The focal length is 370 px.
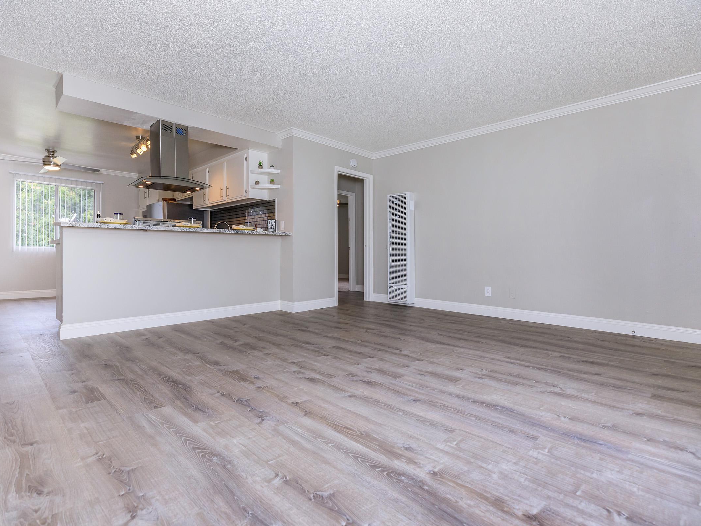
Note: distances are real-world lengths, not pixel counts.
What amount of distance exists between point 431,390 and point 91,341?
316cm

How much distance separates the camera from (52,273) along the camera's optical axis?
275 inches

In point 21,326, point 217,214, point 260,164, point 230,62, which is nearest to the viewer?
point 230,62

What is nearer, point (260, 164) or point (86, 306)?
point (86, 306)

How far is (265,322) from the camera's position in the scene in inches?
175

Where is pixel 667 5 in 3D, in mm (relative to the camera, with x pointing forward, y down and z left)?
(2559, -1770, -2179)

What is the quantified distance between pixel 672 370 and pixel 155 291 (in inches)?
189

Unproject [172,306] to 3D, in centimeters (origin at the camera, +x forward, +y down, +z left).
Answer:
(429, 52, 210)

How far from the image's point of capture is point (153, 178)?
14.4 feet

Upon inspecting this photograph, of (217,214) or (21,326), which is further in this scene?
(217,214)

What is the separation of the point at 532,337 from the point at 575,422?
198 centimetres

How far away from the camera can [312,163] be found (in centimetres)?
538

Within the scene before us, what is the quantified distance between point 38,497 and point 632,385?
10.1 ft

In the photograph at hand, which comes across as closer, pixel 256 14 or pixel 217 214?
pixel 256 14

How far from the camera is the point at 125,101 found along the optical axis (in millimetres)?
3829

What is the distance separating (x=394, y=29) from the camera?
2.81 metres

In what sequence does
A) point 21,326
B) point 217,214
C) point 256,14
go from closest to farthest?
1. point 256,14
2. point 21,326
3. point 217,214

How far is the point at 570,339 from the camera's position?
11.9 ft

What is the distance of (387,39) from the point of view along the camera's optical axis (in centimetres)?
293

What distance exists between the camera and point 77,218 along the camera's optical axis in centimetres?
712

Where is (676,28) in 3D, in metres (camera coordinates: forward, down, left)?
(2.82, -1.77, -2.46)

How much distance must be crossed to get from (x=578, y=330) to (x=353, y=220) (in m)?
4.69

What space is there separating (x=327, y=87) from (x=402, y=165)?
2.40 meters
